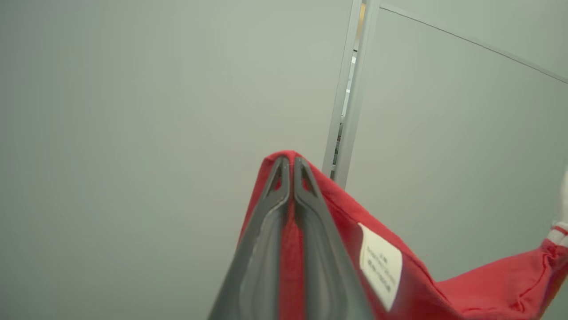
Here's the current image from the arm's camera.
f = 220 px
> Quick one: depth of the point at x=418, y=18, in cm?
61.5
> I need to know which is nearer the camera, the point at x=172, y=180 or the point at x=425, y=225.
point at x=172, y=180
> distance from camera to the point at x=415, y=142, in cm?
67.2
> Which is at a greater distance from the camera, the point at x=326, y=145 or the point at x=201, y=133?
point at x=326, y=145
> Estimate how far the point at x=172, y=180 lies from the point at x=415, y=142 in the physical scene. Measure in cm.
71.0
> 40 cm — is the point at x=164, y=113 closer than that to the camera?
nope
